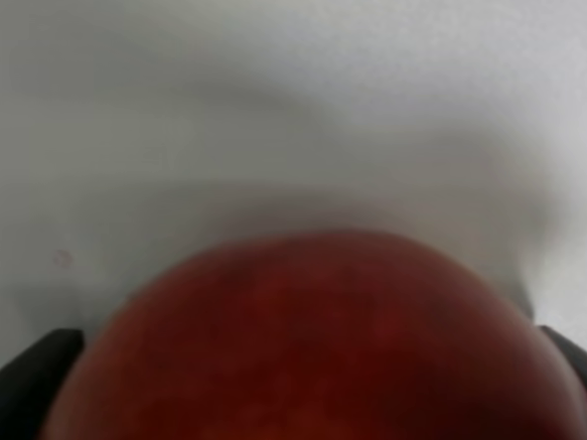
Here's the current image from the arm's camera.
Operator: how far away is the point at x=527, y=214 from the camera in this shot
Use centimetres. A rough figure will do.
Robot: 11 cm.
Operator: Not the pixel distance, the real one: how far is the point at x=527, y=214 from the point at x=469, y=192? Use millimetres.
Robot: 11 mm.
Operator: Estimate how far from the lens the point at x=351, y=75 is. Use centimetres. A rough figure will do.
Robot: 10 cm.
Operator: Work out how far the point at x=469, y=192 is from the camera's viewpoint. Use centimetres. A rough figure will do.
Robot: 11 cm.
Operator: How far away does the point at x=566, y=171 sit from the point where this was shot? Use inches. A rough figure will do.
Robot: 4 in.
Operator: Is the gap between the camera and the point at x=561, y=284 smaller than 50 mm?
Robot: No.
